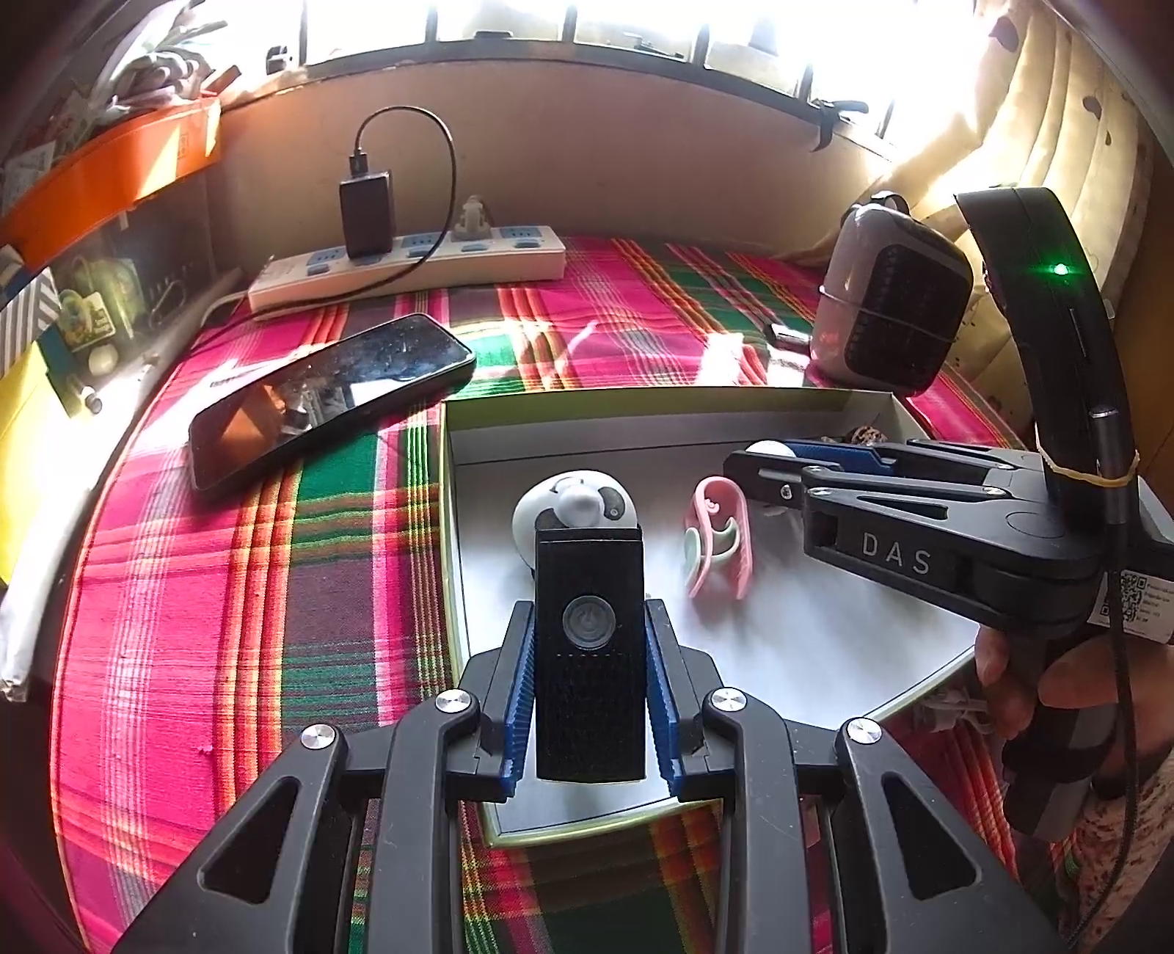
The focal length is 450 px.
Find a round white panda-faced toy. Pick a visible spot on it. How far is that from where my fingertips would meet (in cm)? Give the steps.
Where the fingertips would meet: at (586, 616), depth ~ 13.1 cm
Round white panda-faced toy: at (572, 503), depth ~ 15.0 cm
Ahead = object depth - fingertip depth = 15.0 - 13.1 = 1.9 cm
Right of the fingertips ~ -0.5 cm
Down from the fingertips ~ -3.3 cm
Total distance = sqrt(ahead**2 + right**2 + down**2) = sqrt(1.9**2 + (-0.5)**2 + (-3.3)**2) = 3.8 cm
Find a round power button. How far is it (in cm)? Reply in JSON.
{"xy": [590, 623], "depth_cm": 10.7}
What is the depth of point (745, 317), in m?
0.33
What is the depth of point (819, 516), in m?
0.11
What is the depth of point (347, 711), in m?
0.12
